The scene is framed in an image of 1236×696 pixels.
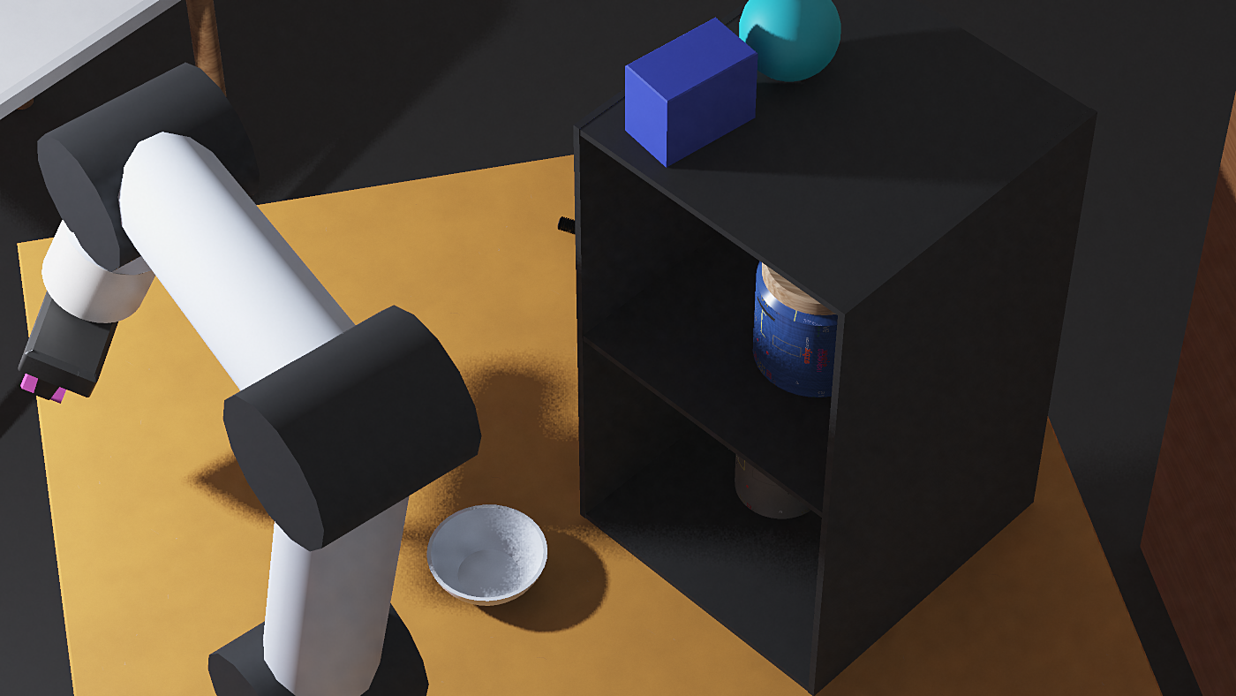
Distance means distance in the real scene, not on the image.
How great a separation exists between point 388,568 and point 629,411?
419 mm

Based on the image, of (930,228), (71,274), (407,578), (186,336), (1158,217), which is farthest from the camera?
(1158,217)

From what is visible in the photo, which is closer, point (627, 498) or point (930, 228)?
point (930, 228)

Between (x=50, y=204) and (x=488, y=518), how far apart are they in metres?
1.398

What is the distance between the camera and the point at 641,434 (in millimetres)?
2277

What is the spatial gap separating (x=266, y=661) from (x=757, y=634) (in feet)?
1.288

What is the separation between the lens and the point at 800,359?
205.6 cm

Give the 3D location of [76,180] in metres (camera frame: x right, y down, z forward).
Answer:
(-0.357, -0.110, 2.002)

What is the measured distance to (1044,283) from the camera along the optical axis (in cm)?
207.6

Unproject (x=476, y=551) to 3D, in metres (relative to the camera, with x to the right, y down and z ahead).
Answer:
(-0.106, 0.152, 2.260)

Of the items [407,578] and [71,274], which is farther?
[407,578]

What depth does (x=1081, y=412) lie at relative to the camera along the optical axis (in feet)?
10.819

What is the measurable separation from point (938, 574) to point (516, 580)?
0.310 metres

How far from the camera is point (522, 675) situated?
2.191 metres

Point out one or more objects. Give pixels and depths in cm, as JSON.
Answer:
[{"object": "ball", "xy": [791, 36], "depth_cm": 195.5}]

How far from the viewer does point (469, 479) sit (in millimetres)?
2310

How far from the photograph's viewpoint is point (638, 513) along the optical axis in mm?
2281

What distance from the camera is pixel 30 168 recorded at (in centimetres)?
354.4
